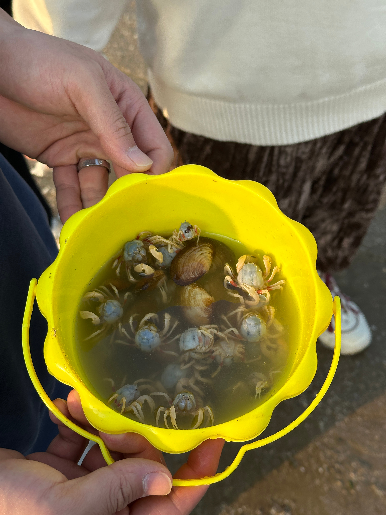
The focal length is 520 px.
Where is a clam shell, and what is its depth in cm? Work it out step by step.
Location: (191, 263)
Opposite edges: (173, 280), (212, 245)
Size in the image = sqrt((212 - 173)^2 + (280 - 245)^2) = 52 px
True size: about 3.4 cm
Distance = focal length * true size / size in the image = 520 * 3.4 / 52 = 34.0 cm
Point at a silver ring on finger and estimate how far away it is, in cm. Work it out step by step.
Location: (93, 164)
Opposite edges: (77, 163), (109, 165)
Size in the image = sqrt((109 - 77)^2 + (165 - 163)^2) = 32 px
True size: about 2.3 cm
Distance = focal length * true size / size in the image = 520 * 2.3 / 32 = 37.4 cm
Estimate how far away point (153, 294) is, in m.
0.33
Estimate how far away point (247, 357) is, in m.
0.31
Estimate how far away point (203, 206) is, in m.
0.33
